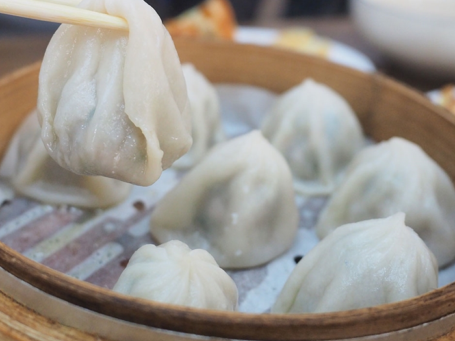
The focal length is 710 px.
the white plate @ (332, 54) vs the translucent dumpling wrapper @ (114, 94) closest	The translucent dumpling wrapper.
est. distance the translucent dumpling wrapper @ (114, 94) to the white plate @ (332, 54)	0.221 metres.
